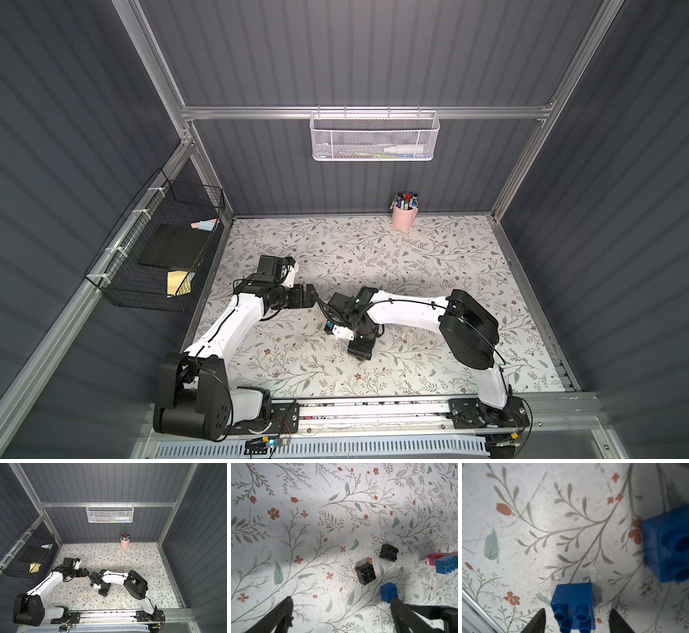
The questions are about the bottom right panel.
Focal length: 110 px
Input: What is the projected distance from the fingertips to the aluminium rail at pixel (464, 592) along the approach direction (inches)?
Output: 0.9
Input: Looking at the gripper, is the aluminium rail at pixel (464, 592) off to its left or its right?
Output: left
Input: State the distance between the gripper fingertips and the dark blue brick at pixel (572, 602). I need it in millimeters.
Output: 27
